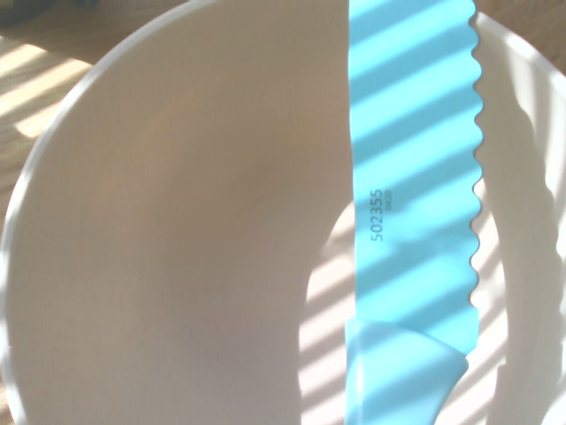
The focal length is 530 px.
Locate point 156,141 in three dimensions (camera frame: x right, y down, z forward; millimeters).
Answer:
(-51, -27, 216)

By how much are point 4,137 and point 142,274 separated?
12.6 cm

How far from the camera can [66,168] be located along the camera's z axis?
0.188m

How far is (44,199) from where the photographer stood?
18.2 centimetres

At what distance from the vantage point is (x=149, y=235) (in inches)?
8.92

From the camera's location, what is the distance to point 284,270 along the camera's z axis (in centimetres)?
25.4

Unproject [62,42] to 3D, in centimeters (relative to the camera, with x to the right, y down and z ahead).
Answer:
(-12.1, -9.0, 29.5)

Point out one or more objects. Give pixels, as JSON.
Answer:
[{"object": "bowl", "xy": [177, 220]}, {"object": "knife", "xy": [410, 177]}]

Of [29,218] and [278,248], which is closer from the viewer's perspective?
[29,218]

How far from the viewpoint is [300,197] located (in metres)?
0.259

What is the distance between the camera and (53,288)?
0.612 ft

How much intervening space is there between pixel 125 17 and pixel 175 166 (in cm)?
11.9

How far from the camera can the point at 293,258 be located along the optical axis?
0.255m

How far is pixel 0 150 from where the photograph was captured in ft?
0.937

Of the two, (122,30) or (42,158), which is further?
(122,30)

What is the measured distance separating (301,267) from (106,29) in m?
0.170

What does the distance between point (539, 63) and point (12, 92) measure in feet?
0.840
